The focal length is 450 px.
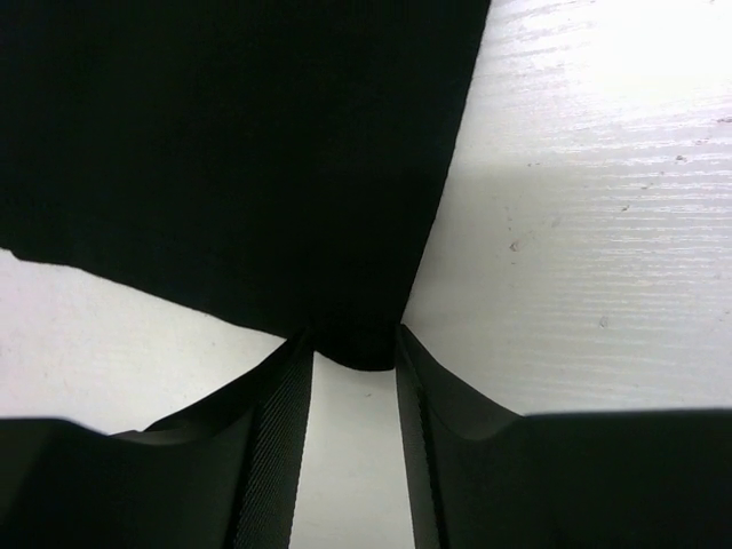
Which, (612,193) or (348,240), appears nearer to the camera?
(612,193)

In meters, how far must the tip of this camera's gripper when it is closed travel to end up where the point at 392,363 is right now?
0.019

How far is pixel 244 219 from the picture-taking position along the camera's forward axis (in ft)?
0.520

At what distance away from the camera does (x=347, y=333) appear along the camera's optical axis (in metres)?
0.159

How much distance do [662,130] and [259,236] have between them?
0.405ft

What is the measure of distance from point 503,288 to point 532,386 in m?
0.033

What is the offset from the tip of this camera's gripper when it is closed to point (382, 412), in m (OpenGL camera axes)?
(0.010, -0.030, -0.015)

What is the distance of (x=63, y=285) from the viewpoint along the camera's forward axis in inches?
8.01

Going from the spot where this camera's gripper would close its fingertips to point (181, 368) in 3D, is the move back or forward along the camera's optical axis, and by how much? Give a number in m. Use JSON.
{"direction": "forward", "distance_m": 0.044}

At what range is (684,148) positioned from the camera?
4.34 inches

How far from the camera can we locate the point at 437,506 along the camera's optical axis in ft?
0.232

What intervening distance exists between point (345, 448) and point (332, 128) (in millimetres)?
119

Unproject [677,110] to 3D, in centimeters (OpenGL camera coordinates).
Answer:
(7.6, 4.1, -10.9)

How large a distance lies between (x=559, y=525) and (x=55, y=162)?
0.213 metres

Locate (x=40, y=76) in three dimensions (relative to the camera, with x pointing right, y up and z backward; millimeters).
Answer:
(-124, 77, -169)

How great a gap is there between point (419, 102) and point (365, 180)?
2.8 centimetres

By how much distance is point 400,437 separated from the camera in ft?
0.541

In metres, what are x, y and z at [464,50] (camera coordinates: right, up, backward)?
(0.026, 0.061, -0.119)

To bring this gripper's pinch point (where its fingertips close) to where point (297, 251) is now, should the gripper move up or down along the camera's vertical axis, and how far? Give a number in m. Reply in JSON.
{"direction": "up", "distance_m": 0.029}

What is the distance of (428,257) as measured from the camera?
0.463 ft

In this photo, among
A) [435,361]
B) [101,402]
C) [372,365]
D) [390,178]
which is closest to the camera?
[435,361]

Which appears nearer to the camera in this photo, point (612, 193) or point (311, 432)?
point (612, 193)

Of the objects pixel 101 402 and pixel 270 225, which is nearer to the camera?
pixel 270 225

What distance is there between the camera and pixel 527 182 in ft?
0.410

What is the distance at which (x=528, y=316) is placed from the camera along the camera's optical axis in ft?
0.446

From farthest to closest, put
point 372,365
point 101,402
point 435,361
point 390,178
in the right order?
point 101,402 → point 372,365 → point 390,178 → point 435,361

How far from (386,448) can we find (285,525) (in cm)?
6.7
